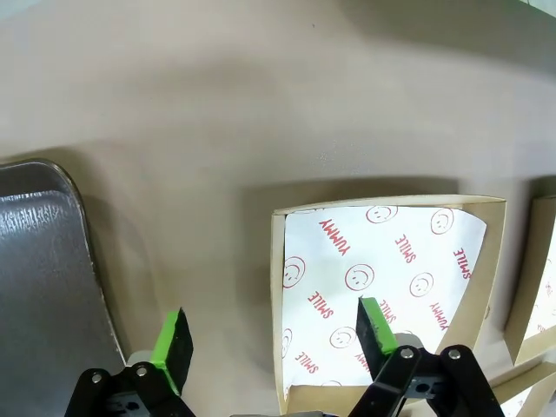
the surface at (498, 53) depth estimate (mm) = 151
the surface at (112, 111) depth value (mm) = 145
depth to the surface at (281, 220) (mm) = 159
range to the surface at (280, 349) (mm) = 170
